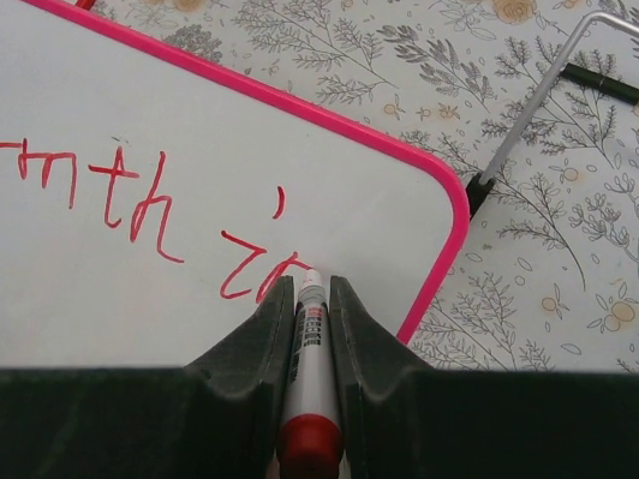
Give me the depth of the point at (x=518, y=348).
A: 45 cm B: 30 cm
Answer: B
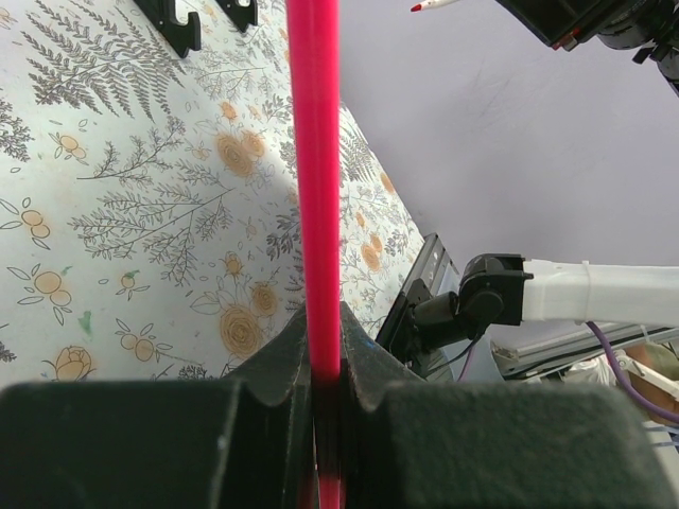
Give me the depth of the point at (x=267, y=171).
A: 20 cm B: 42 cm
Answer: B
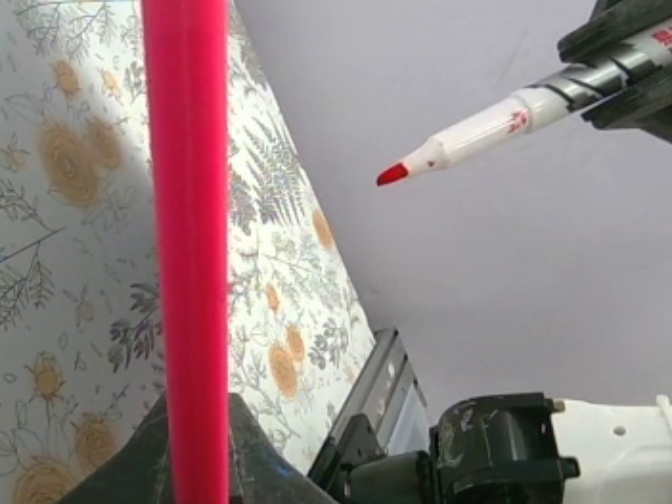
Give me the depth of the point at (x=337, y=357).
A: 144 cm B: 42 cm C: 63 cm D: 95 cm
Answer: C
